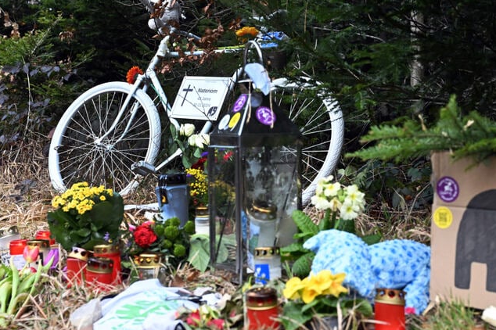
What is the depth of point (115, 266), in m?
2.373
